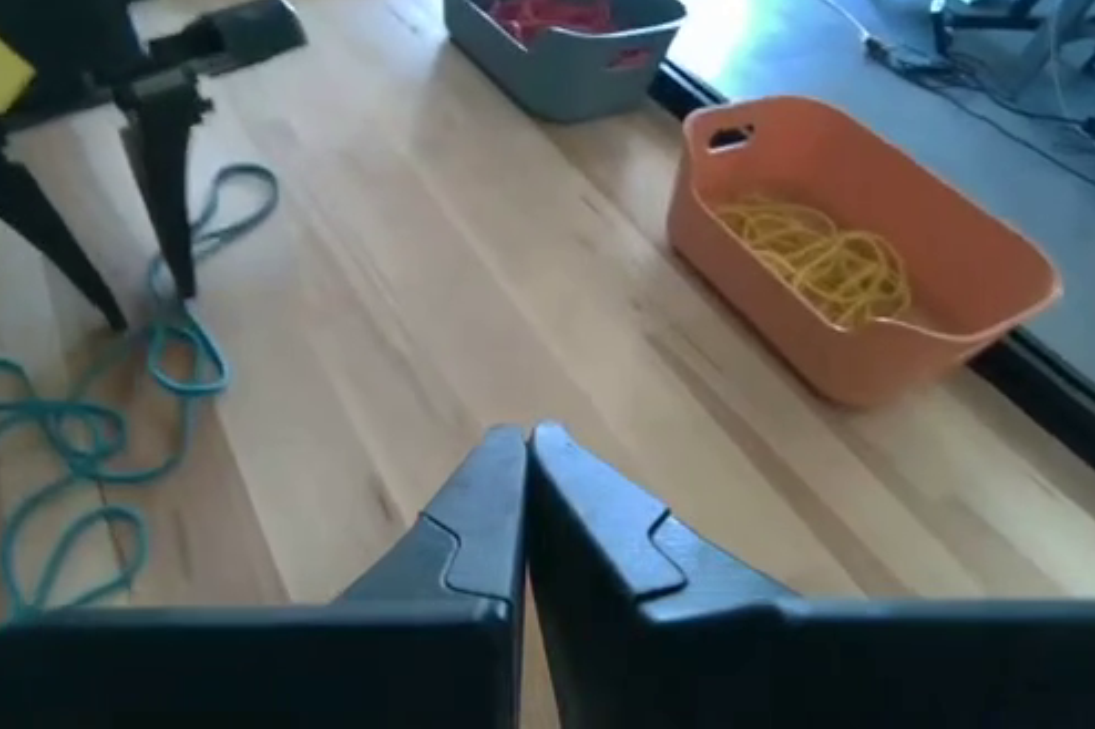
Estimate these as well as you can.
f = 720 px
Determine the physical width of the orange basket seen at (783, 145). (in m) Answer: approx. 0.157 metres
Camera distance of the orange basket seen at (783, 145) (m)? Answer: approx. 0.374 metres
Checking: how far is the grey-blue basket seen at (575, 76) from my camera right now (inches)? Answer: approx. 15.6 inches
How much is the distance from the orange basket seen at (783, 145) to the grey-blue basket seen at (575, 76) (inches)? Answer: approx. 4.6 inches
